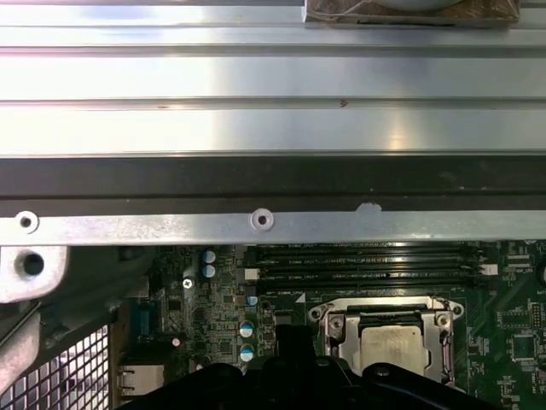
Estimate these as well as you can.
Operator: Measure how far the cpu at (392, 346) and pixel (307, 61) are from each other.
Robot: 208 mm
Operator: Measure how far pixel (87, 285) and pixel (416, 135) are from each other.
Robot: 240 mm
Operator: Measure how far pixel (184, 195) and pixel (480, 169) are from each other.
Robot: 64 mm
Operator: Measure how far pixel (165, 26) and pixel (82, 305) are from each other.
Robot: 214 mm
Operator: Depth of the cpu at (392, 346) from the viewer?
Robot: 212 mm
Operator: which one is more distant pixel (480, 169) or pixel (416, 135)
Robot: pixel (416, 135)
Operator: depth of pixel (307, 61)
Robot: 253 mm
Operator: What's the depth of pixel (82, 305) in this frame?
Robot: 115 mm
